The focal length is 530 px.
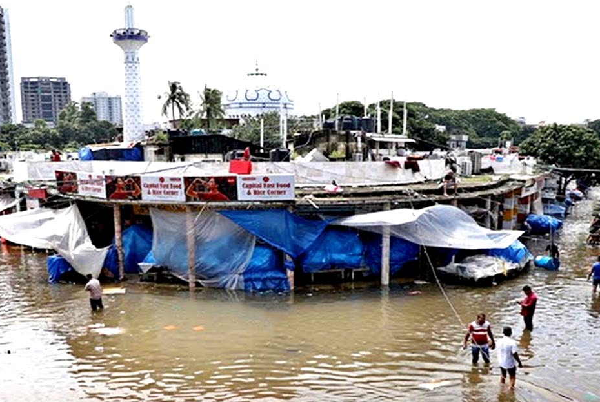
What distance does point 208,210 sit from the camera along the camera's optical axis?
1614 centimetres

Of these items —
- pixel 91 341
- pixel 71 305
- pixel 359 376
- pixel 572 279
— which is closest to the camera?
pixel 359 376

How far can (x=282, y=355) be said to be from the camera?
1118cm

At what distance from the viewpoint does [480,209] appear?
2062 centimetres

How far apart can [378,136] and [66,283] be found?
1624 cm

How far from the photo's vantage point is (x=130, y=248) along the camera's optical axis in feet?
58.5

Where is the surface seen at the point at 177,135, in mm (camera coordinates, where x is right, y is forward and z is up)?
(-7597, 32872, 4049)

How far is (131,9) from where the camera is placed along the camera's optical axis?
52.9 m

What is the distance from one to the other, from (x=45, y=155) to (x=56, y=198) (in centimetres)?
2340

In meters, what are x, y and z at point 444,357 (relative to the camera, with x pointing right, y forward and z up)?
(2.97, 10.95, -3.24)

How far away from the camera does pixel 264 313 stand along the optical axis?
45.6 ft

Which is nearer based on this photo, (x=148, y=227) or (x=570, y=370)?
(x=570, y=370)

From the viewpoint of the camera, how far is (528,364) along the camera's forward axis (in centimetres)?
1055

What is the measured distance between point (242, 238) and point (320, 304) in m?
3.23

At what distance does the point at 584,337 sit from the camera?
12039 mm

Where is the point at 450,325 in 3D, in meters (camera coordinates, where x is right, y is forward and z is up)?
(3.69, 12.99, -3.05)

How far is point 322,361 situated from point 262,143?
21.0 m

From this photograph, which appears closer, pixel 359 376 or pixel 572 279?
pixel 359 376

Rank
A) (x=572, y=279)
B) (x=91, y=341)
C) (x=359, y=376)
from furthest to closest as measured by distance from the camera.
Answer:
(x=572, y=279) → (x=91, y=341) → (x=359, y=376)

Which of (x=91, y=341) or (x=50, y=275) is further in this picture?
(x=50, y=275)

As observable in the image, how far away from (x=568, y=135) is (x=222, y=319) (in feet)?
122

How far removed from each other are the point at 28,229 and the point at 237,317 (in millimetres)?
9524

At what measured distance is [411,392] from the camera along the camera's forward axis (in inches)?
374
